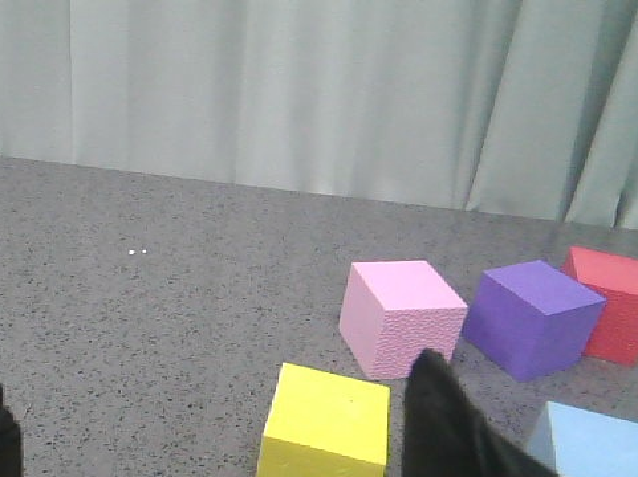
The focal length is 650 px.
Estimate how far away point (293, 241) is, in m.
0.63
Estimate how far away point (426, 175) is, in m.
0.71
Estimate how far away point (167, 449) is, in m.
0.38
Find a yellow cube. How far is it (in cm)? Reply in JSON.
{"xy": [324, 444], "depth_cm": 31.4}
